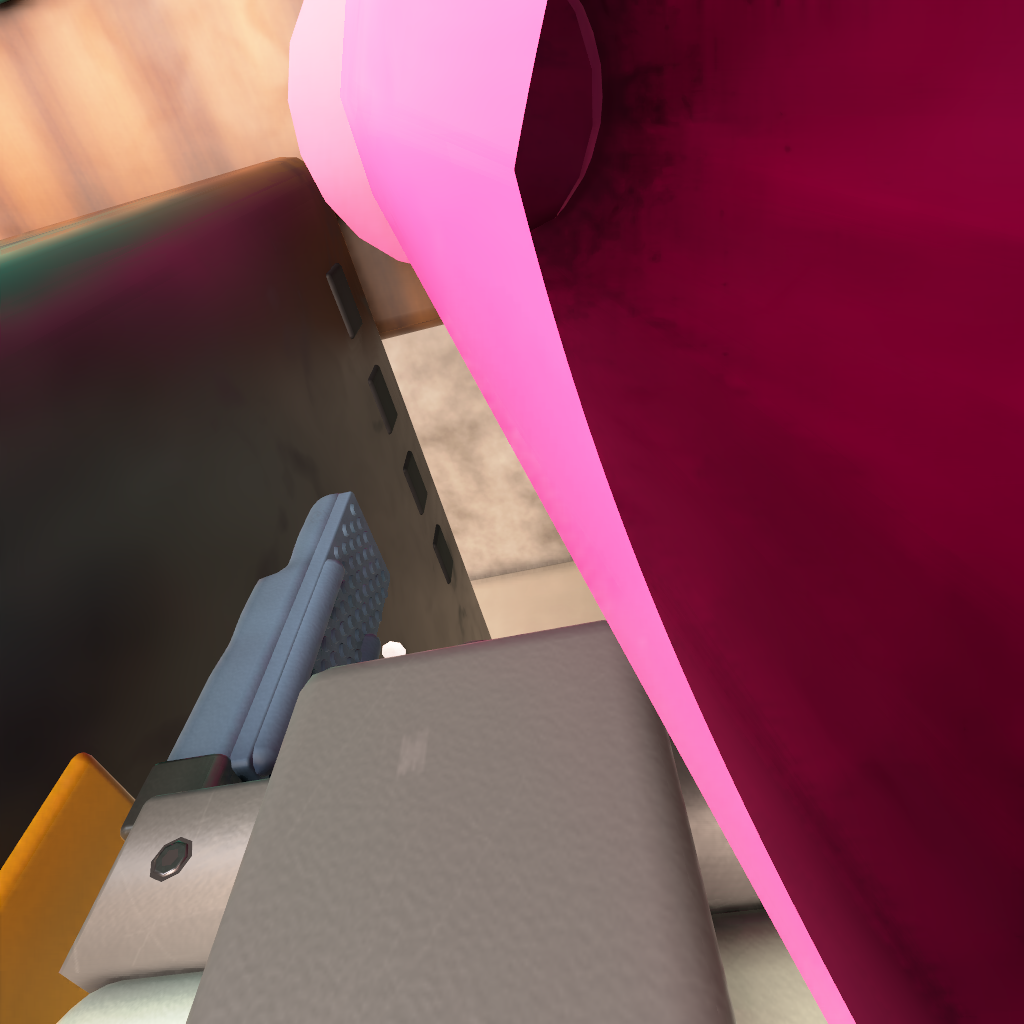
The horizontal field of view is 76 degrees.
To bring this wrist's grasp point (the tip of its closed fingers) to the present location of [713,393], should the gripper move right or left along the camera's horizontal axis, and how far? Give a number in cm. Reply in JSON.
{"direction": "right", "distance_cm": 2.7}

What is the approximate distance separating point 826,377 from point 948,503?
0.031 m

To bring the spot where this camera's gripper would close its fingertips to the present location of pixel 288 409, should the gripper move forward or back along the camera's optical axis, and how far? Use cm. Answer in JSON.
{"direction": "forward", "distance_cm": 5.9}

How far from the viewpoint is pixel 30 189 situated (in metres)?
0.316

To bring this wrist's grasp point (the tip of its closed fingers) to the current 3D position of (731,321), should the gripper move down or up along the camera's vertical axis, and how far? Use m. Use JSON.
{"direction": "up", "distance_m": 0.033}

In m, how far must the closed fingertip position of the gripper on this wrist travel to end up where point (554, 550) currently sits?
1.191

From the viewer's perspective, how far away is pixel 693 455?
90 mm

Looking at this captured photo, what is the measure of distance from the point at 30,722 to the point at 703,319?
13.6cm

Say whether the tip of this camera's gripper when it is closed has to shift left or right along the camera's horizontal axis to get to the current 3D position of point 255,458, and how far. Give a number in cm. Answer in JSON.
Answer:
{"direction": "left", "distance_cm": 8.1}

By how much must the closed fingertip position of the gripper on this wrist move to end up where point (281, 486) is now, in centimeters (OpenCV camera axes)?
(-7.8, -0.5, 4.3)

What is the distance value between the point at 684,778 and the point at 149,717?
11.0 cm

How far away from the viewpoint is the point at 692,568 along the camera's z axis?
6.1 cm

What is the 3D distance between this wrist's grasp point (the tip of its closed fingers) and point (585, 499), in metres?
0.134

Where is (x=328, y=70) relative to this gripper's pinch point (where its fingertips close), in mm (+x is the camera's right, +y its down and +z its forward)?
(-65, -138, 49)

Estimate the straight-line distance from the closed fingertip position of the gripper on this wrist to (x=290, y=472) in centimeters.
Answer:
9.3

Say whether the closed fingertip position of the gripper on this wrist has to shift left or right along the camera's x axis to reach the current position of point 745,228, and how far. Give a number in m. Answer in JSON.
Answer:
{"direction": "right", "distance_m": 0.042}

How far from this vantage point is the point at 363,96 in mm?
72

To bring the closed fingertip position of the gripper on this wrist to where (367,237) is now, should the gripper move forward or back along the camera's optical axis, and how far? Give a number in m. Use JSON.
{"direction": "forward", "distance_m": 0.076}

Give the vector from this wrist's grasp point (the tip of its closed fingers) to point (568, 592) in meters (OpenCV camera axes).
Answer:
(0.105, 0.161, 1.115)

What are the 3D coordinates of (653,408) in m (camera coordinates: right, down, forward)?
(0.022, -0.016, 0.103)
